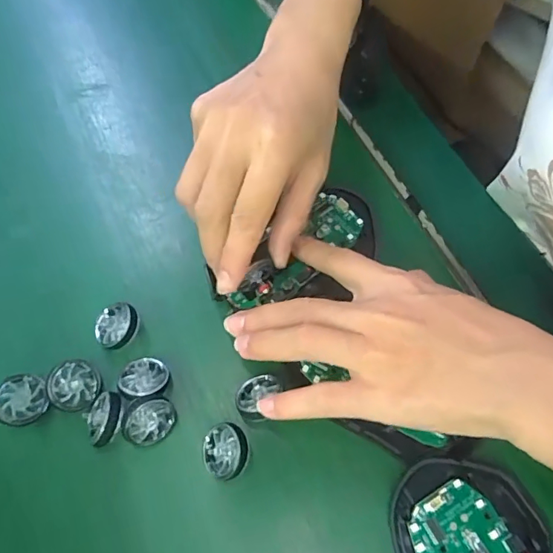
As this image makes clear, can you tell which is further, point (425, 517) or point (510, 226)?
point (510, 226)

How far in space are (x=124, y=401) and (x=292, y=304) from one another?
3.91 inches

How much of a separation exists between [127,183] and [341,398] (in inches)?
8.11

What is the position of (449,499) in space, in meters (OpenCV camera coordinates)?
(0.087, 0.111, 0.233)

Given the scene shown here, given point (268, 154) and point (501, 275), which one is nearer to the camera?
point (268, 154)

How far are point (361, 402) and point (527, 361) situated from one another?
0.072 metres

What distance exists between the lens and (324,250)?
0.262m

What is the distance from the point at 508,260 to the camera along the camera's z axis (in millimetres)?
316

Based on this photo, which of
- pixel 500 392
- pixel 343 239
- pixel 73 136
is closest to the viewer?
pixel 500 392

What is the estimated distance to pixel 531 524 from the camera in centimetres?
23.6

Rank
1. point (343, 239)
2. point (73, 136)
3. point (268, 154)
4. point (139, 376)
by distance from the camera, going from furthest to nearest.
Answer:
1. point (73, 136)
2. point (343, 239)
3. point (139, 376)
4. point (268, 154)

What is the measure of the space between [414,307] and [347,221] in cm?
10.1

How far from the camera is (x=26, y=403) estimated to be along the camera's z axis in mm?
249

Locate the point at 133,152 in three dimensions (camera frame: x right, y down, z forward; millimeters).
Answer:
(-100, -87, 326)

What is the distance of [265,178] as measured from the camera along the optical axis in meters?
0.224

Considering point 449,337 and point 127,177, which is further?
point 127,177

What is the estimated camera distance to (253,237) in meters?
0.235

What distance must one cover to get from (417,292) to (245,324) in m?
0.092

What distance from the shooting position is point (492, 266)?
319mm

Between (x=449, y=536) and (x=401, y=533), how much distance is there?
0.023m

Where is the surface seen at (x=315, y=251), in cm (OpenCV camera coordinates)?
(2.2, -1.4, 26.6)

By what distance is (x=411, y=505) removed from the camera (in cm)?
23.6

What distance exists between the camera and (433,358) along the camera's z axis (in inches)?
7.93
